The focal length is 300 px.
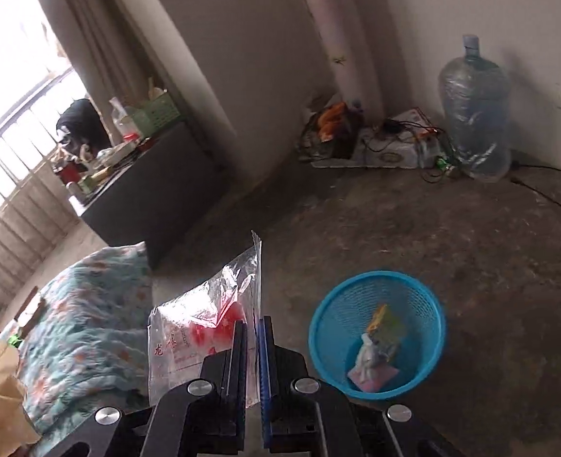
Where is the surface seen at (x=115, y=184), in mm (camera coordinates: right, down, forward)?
(-614, -180, 995)

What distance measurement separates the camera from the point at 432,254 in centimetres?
79.4

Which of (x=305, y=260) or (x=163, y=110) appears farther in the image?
(x=163, y=110)

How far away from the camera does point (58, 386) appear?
275mm

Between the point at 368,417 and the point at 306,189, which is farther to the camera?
the point at 306,189

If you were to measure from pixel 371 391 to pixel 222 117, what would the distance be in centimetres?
110.1

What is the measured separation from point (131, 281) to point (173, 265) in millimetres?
587

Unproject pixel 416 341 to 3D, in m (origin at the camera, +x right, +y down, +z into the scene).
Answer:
(0.299, 0.233, 0.563)

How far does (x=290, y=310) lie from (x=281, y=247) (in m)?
0.25

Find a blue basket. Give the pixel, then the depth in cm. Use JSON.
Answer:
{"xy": [379, 286], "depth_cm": 58.6}

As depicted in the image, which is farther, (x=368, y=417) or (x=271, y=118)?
(x=271, y=118)

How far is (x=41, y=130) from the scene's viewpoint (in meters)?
1.62

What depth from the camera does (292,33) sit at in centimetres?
119.7

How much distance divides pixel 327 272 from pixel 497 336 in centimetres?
53.2

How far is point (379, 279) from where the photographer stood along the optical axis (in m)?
0.58

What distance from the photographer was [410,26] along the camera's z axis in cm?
88.2

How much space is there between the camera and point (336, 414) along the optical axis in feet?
0.21

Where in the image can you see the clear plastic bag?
[200,329]

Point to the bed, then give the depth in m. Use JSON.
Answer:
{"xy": [83, 325], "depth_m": 0.380}

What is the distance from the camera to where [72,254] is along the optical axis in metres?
1.69
